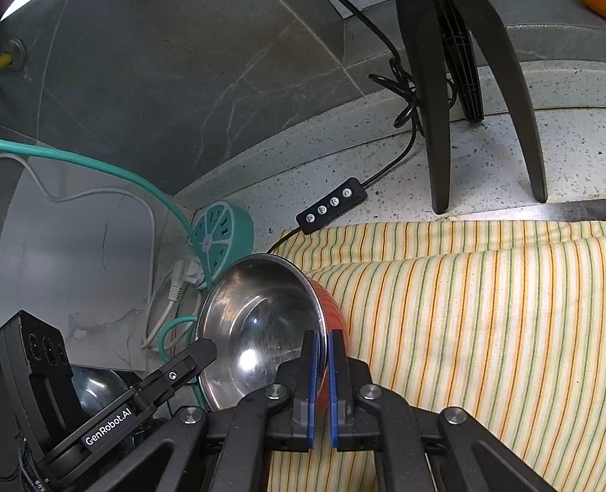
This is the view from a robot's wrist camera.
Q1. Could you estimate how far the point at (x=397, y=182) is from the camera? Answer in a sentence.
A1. It's roughly 22.5 cm from the lens.

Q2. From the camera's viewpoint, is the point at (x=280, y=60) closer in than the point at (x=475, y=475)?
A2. no

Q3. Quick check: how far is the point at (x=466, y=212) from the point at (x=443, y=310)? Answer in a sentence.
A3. It comes to 8.4 cm.

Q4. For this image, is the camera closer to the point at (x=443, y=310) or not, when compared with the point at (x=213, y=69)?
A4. yes

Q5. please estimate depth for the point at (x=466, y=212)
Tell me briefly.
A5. Looks like 17.8 cm.

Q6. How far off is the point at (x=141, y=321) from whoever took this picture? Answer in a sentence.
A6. The point at (x=141, y=321) sits about 35.8 cm away.

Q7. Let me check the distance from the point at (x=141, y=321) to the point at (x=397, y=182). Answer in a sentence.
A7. The distance is about 39.9 cm.

